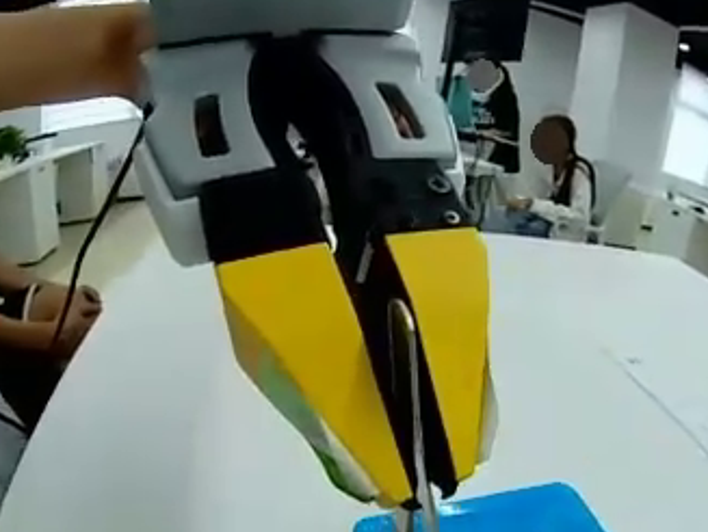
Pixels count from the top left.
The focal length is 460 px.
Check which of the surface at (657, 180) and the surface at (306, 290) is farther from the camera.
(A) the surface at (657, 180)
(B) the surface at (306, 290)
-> (A)
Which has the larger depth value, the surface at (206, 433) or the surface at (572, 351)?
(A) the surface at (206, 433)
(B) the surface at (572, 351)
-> (B)
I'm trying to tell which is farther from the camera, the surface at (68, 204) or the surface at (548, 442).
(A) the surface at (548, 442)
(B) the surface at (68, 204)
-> (B)
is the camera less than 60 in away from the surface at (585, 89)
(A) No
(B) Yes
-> (A)
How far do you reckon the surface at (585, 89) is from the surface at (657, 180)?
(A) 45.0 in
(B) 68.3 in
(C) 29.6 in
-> (A)
